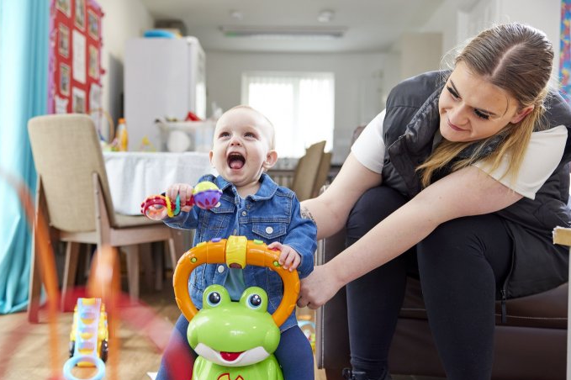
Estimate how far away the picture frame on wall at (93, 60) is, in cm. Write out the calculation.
Endpoints: (93, 46), (93, 78)
Physical size ~ 22.0 cm
Size in the image = 78 - 46 = 32 px
Focal length ~ 600 px
Distance = focal length * physical size / size in the image = 600 * 22.0 / 32 = 412.5 cm
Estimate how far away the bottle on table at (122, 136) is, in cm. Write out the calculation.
Endpoints: (122, 118), (122, 151)
Physical size ~ 19.3 cm
Size in the image = 151 - 118 = 33 px
Distance = focal length * physical size / size in the image = 600 * 19.3 / 33 = 350.9 cm
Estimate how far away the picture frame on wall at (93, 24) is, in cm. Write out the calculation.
Endpoints: (93, 12), (94, 39)
Physical size ~ 18.0 cm
Size in the image = sqrt((94 - 93)**2 + (39 - 12)**2) = 27 px
Distance = focal length * physical size / size in the image = 600 * 18.0 / 27 = 400.0 cm
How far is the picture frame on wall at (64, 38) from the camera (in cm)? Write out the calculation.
Endpoints: (64, 25), (63, 56)
Physical size ~ 18.1 cm
Size in the image = sqrt((64 - 63)**2 + (56 - 25)**2) = 31 px
Distance = focal length * physical size / size in the image = 600 * 18.1 / 31 = 350.3 cm
